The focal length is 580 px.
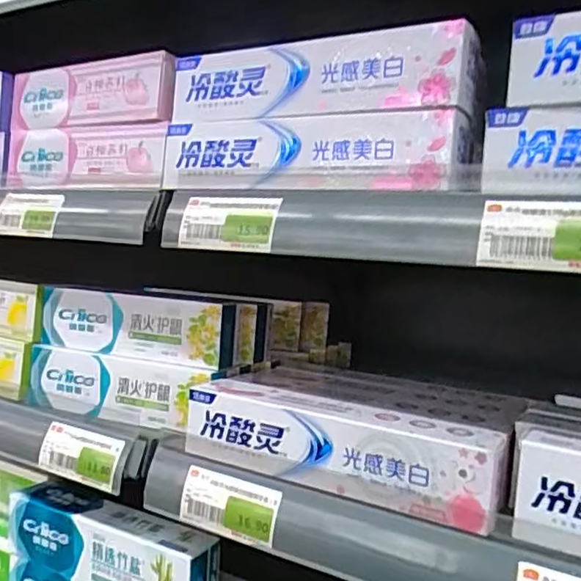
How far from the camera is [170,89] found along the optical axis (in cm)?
46.0

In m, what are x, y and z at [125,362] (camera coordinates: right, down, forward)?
(-0.147, 0.064, 0.519)

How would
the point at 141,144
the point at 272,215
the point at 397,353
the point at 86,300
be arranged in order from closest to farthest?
the point at 272,215 → the point at 141,144 → the point at 86,300 → the point at 397,353

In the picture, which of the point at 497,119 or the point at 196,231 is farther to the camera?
the point at 196,231

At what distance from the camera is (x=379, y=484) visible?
38.1cm

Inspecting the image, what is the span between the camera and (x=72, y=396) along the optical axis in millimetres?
535

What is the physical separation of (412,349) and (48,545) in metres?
0.48

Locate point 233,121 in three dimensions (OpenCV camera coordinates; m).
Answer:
(-0.042, -0.126, 0.434)

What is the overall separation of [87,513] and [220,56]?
409mm

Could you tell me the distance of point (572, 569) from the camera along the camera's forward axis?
1.072ft

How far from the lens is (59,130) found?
536 millimetres

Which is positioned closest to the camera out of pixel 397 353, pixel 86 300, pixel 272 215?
pixel 272 215

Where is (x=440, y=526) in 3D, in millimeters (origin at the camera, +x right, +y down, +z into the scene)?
(93, 146, 360)

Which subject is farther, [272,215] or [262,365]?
[262,365]

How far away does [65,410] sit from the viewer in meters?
0.53

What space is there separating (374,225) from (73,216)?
0.27 meters

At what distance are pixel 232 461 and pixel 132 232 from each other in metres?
0.19

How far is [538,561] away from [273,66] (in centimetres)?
35.9

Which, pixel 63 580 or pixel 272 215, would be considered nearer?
pixel 272 215

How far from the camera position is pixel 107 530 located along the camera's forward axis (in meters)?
0.50

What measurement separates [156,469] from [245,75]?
30.7 cm

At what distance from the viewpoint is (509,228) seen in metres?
0.33

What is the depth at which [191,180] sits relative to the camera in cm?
44.5
